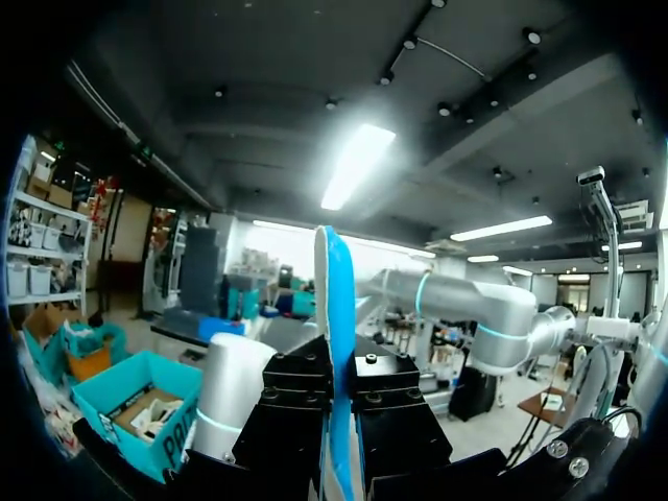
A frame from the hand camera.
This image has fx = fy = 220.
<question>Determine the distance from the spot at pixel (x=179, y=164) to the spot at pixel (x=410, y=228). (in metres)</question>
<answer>5.09 m</answer>
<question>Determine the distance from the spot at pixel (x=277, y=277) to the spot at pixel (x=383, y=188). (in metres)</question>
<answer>2.95 m</answer>
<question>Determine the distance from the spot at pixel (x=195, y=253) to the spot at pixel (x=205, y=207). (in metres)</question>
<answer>3.75 m</answer>
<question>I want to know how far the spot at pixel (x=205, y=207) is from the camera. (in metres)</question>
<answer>4.36 m</answer>
